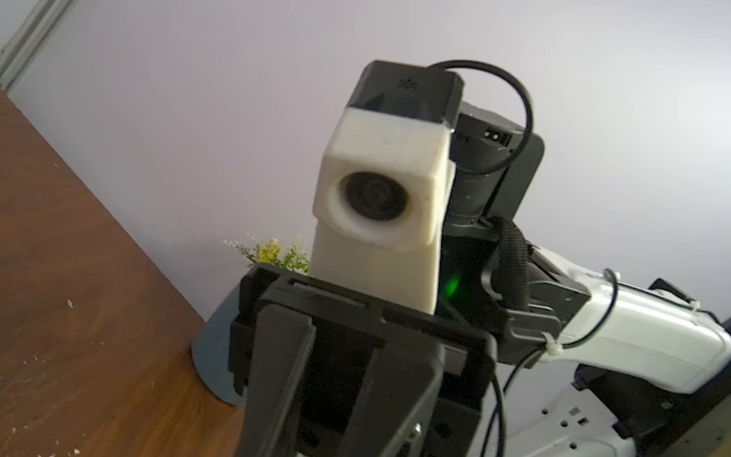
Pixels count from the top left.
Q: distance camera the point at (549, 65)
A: 0.673 m.
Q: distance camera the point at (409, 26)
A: 0.658 m.
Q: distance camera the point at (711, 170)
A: 0.697 m.
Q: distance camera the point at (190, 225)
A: 0.675 m.
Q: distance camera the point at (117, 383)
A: 0.415 m.
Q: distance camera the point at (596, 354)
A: 0.364 m.
